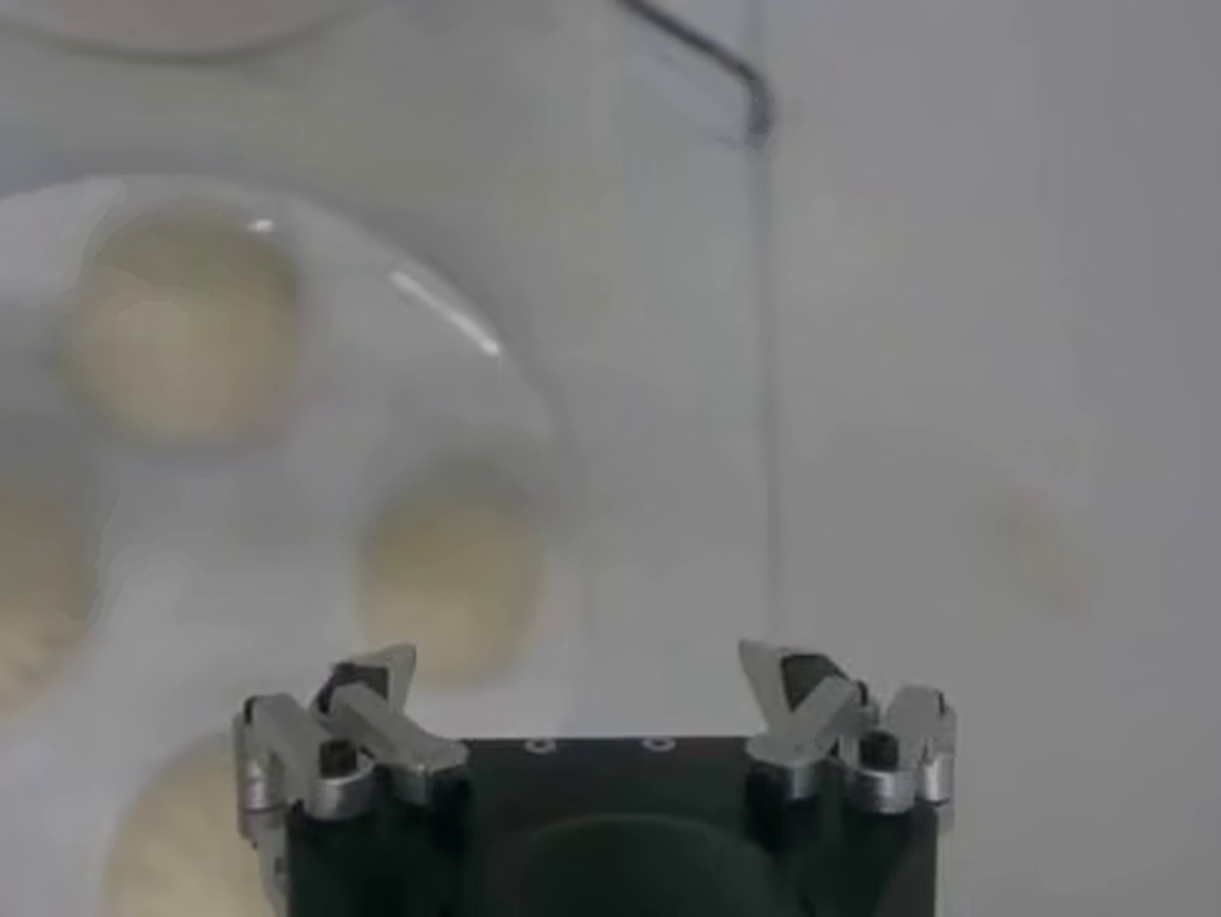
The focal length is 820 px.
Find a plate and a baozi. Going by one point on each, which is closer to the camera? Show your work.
Plate: pixel (462, 375), depth ≈ 41.6 cm
Baozi: pixel (188, 325), depth ≈ 33.5 cm
Depths: 33.5 < 41.6
Closer: baozi
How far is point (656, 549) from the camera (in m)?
0.48
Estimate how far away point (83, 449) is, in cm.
31.2
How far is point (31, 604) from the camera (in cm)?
29.7
